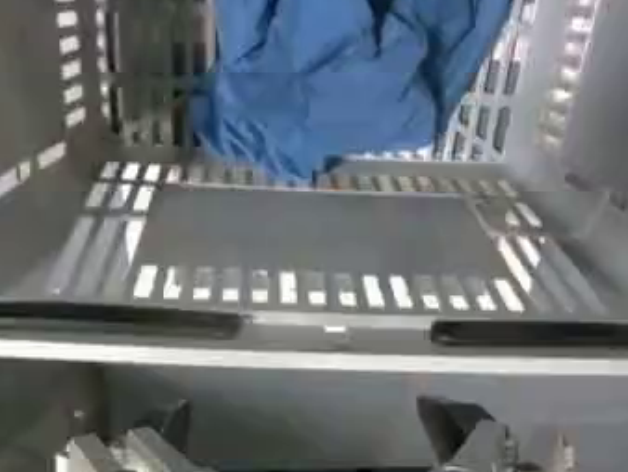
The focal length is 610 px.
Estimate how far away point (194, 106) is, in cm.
47.7
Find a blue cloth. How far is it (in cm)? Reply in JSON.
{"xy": [363, 8], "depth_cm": 37.6}
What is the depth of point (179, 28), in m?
0.463
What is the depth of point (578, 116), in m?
0.444
